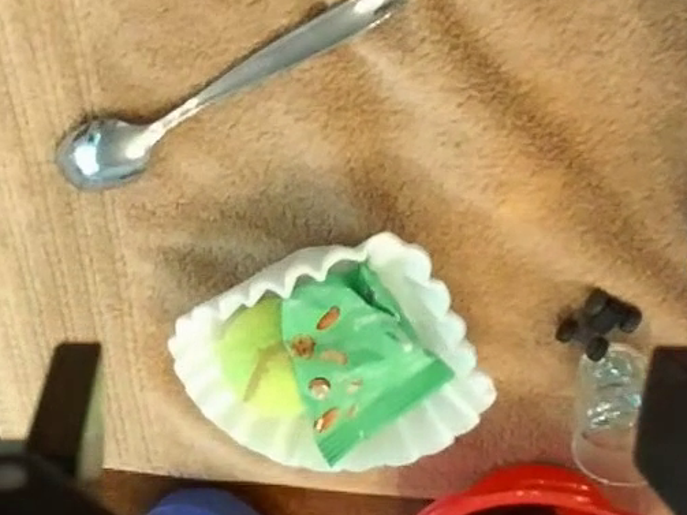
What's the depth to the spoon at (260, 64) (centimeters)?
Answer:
Estimated at 48 cm.
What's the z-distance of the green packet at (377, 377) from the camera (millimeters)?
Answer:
Looks like 515 mm.
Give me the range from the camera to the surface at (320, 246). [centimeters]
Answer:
The surface at (320, 246) sits about 53 cm away.
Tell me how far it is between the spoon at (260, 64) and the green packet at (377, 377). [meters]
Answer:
Around 0.17 m.
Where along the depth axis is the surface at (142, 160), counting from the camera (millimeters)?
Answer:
511 mm from the camera.
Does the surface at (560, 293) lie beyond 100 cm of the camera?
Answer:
No
